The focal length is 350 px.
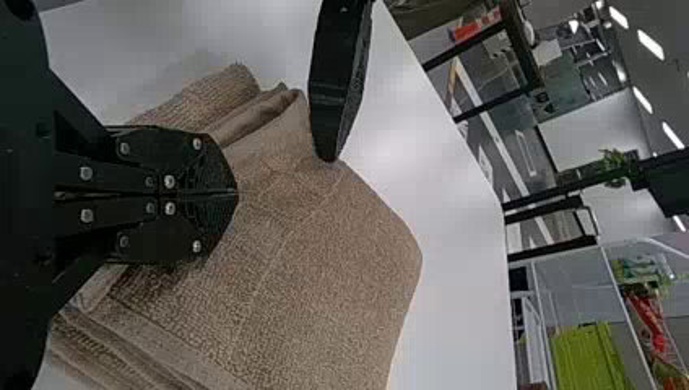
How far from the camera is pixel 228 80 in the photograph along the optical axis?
0.208 m

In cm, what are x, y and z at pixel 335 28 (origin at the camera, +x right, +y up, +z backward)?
(-0.8, 9.9, -21.0)

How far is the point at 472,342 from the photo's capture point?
14.44 inches

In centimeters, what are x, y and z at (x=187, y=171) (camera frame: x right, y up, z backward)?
(-7.4, 1.0, -16.0)

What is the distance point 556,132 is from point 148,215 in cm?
623.8

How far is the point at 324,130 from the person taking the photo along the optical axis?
0.219 metres

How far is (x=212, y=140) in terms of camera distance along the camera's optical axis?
6.86 inches

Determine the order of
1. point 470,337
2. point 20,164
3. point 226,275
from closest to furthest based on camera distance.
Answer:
point 20,164 < point 226,275 < point 470,337

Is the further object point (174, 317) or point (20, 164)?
point (174, 317)

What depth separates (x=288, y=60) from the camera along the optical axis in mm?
276

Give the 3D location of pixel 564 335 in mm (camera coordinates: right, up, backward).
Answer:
(850, -562, -1383)

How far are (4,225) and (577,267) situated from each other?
2.050 meters

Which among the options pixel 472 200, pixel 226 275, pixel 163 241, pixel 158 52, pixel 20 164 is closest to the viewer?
pixel 20 164

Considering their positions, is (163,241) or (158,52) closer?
(163,241)

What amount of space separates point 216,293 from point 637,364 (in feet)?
4.935

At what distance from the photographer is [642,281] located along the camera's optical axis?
139.5 cm

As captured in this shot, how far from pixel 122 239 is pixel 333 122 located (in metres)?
0.130

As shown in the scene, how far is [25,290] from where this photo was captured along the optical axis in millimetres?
85

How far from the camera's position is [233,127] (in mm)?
204

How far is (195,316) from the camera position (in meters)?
0.157

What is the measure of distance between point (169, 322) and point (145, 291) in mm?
17

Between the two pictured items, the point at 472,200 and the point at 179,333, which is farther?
the point at 472,200

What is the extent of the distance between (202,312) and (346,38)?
166 millimetres
